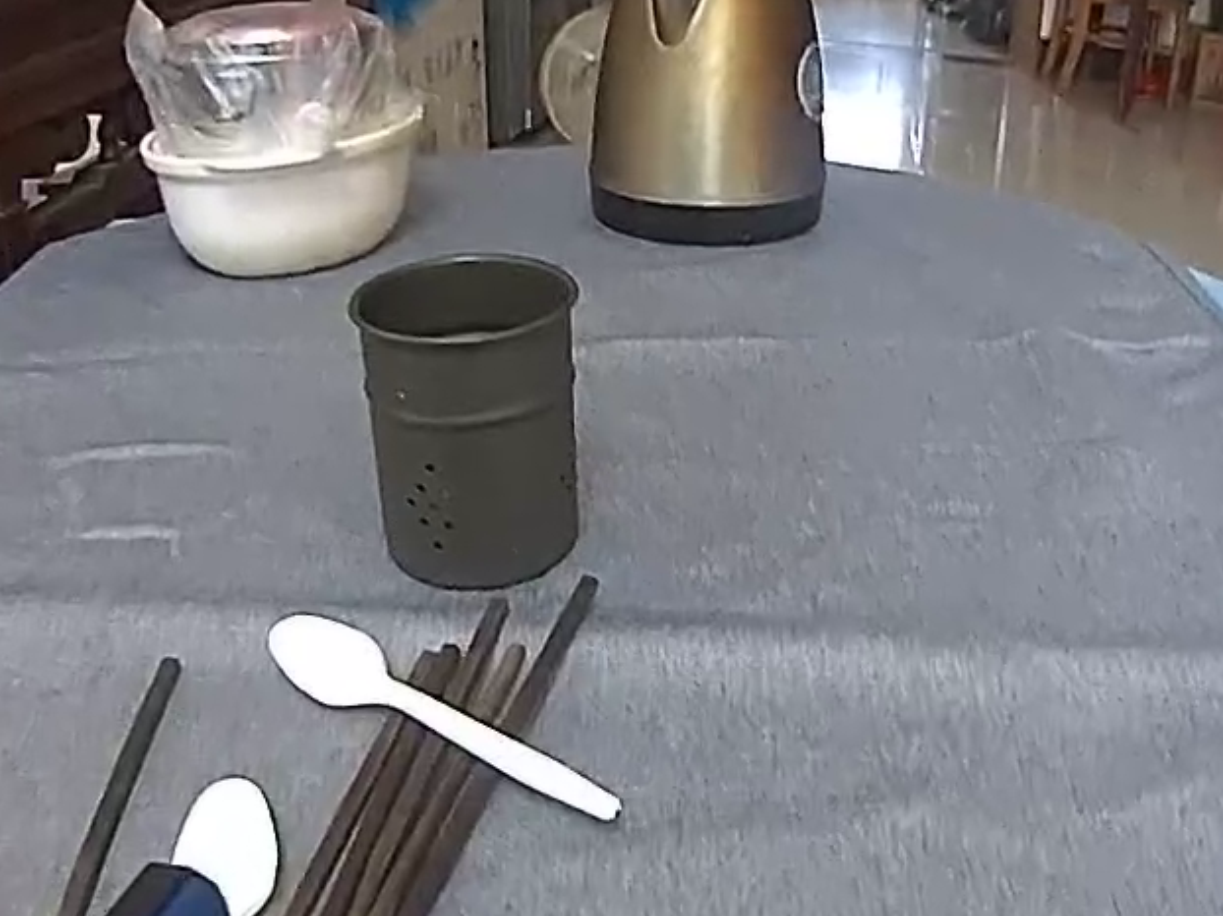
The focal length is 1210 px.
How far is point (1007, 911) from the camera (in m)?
0.31
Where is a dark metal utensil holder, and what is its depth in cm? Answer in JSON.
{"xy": [466, 417], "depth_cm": 39.5}
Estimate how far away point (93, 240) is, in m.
0.76
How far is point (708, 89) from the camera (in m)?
0.70
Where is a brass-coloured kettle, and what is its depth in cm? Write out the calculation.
Location: (704, 81)
Edges: (590, 59), (820, 59)
Apparent size = 820 - 590 = 230 px
Real size ~ 14.5 cm
Distance = focal length * real size / apparent size = 1210 * 14.5 / 230 = 76.3 cm
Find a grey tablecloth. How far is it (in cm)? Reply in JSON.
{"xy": [901, 704], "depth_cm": 38.6}
